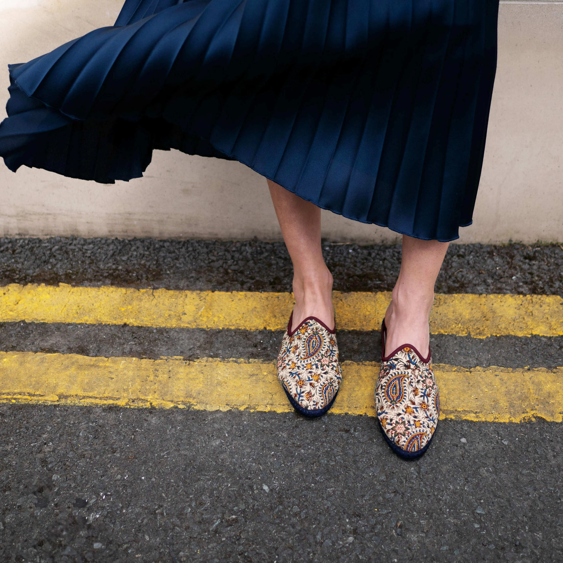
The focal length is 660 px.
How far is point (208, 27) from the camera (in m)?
0.730
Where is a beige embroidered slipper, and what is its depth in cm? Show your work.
Position in the image: (407, 399)
Endpoints: (384, 320), (413, 458)
Apparent span = √((413 − 384)² + (458 − 320)²) = 141 px
True span ≈ 19.5 cm
Depth = focal length × true span ÷ apparent span = 660 × 19.5 ÷ 141 = 91.3 cm
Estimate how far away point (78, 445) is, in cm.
90.2
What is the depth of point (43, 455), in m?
0.891
